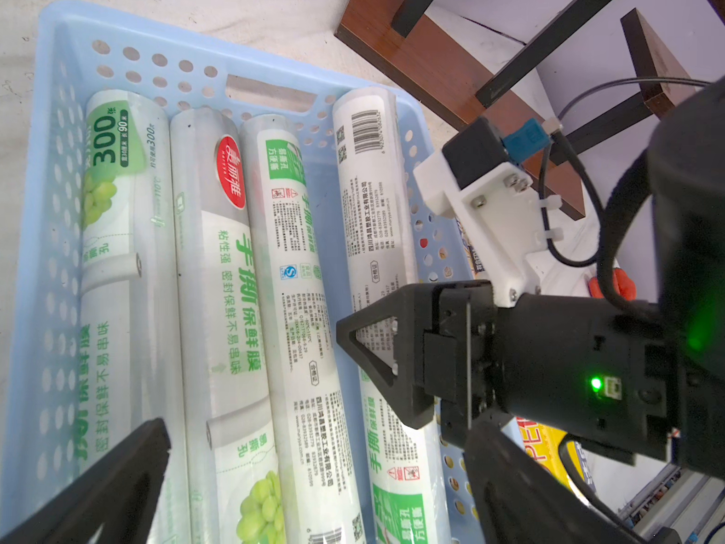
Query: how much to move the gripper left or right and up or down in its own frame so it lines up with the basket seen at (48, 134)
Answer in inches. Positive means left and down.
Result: [+5, -3]
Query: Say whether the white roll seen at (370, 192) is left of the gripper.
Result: No
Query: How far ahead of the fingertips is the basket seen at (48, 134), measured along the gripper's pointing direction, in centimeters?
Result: 9
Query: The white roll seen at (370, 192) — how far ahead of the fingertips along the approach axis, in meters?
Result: 0.14
